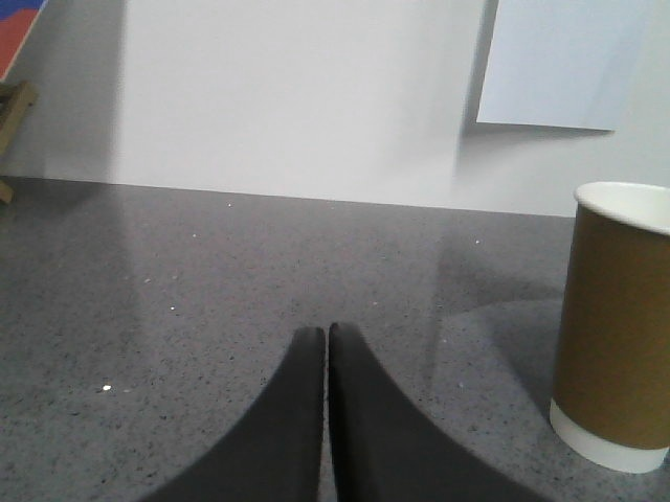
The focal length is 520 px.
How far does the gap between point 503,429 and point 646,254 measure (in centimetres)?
12.3

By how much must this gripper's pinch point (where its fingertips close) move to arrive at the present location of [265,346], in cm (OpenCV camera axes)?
(-3.8, 4.7, 22.0)

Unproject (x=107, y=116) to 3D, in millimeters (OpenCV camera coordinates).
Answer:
(-273, -144, 656)

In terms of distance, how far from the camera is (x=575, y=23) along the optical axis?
0.61 meters

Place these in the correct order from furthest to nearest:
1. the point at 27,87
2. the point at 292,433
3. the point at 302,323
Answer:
the point at 27,87 → the point at 302,323 → the point at 292,433

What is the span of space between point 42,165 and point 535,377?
63.6 centimetres

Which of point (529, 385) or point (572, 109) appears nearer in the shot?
point (529, 385)

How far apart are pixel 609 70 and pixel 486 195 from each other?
0.21 m

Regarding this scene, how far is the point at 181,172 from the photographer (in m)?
0.69

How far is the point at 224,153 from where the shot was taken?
2.219 ft

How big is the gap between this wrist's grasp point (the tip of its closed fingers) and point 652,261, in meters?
0.17

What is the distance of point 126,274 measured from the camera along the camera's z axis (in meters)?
0.42

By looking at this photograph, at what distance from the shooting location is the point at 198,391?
0.30 m

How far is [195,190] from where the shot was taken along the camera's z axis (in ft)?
2.14

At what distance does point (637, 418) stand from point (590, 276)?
0.227ft

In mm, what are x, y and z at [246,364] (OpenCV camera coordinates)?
(-48, 84, 322)

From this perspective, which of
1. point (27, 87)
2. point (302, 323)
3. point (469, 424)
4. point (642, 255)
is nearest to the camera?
point (642, 255)

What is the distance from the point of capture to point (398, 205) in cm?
62.5

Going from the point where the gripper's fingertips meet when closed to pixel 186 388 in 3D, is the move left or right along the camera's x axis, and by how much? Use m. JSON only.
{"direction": "left", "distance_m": 0.078}

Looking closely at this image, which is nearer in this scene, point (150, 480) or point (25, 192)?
point (150, 480)

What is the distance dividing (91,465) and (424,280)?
0.29 m

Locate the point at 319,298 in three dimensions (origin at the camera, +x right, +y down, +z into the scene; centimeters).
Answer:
(-0.2, 5.4, 40.6)

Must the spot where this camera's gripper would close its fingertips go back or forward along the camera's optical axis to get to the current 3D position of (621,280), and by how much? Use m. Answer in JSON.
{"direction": "forward", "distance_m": 0.109}

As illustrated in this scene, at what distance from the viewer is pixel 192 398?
0.950ft

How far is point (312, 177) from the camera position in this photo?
27.16 inches

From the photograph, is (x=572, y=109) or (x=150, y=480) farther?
(x=572, y=109)

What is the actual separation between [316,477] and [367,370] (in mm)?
31
